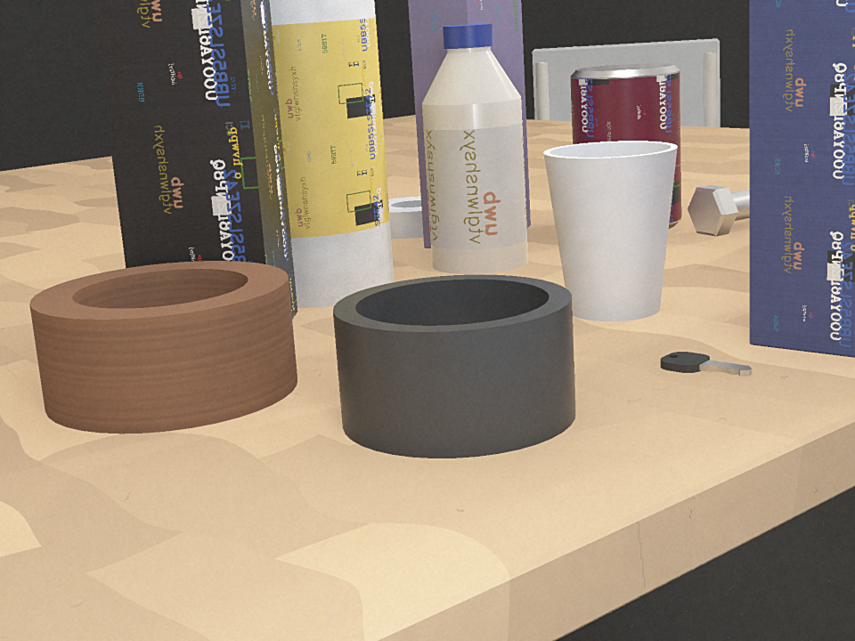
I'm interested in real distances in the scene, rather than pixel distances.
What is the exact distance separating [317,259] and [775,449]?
321 mm

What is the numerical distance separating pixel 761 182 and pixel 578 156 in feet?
0.427

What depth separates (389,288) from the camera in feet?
1.706

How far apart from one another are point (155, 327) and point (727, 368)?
239mm

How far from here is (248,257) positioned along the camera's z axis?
608 millimetres

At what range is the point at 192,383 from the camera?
0.507 metres

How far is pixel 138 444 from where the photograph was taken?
1.623 feet

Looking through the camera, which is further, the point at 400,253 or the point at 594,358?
the point at 400,253

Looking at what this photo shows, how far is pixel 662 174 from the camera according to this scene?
2.013ft

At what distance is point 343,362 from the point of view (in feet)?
1.570

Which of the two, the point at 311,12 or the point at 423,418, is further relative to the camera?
the point at 311,12

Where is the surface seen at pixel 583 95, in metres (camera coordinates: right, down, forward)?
(0.105, -0.151, 0.843)

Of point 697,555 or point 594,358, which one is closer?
point 697,555

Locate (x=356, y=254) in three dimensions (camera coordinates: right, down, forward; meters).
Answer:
(-0.040, -0.037, 0.704)

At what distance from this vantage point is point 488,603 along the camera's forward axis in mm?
360

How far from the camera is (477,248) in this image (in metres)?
0.758
